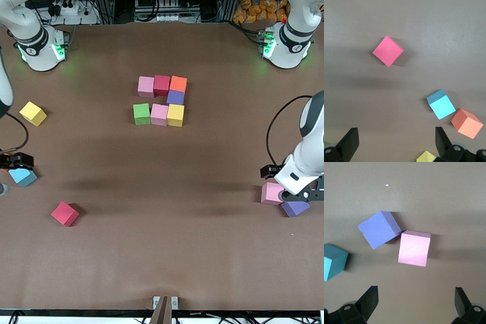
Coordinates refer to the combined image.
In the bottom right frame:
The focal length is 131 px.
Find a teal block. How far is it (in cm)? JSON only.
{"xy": [329, 261], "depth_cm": 29.2}
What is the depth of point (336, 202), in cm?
31.6
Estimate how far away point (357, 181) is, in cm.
30.1
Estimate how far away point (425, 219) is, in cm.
31.4
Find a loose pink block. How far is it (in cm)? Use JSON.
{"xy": [413, 248], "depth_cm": 27.1}
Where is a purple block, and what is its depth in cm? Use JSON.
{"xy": [380, 230], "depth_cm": 26.5}
